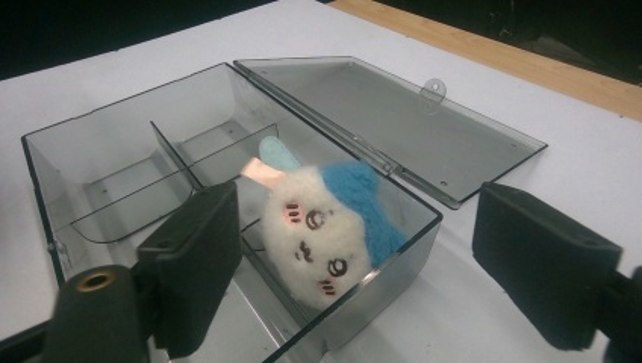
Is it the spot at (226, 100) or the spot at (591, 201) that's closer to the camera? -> In the depth comparison of the spot at (226, 100) and the spot at (591, 201), the closer one is the spot at (591, 201).
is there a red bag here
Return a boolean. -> False
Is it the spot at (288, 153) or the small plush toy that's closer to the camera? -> Of the small plush toy and the spot at (288, 153), the one nearer the lens is the small plush toy.
